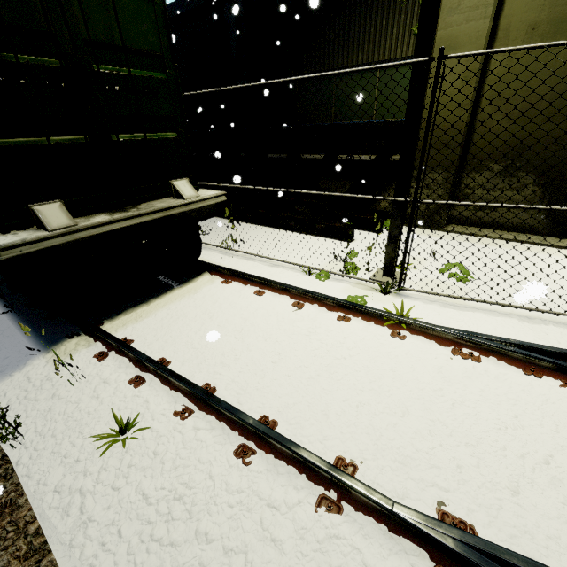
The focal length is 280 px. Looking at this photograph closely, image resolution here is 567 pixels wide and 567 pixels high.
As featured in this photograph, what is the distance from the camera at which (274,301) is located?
14.0 ft

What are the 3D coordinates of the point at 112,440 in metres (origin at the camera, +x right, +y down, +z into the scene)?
(-1.45, 1.33, 2.40)

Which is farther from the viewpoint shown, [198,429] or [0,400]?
[0,400]

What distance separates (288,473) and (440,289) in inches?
155

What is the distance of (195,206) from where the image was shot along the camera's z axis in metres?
4.20

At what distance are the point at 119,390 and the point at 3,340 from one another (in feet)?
7.22

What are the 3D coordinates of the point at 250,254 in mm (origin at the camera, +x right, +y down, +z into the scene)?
(-717, -621, 6117)

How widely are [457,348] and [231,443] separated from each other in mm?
2596

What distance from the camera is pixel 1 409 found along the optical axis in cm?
256

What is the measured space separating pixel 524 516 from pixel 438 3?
5105mm

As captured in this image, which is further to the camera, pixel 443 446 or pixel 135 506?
pixel 443 446

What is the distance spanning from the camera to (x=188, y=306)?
4234mm

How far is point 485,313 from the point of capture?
393 centimetres

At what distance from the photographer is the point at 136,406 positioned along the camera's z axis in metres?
2.69

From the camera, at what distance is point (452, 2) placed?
18.2 feet

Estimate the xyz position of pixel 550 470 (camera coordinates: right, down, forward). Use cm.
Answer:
(197, 138, 209)

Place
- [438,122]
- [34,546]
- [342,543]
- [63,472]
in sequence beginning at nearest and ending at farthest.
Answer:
[342,543] → [34,546] → [63,472] → [438,122]

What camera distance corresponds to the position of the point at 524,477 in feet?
6.69

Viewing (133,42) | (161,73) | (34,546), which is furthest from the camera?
(161,73)

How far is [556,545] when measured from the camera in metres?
1.70

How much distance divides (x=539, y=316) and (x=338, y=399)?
11.2ft

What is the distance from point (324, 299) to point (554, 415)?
2.51m

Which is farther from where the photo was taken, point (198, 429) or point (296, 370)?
point (296, 370)
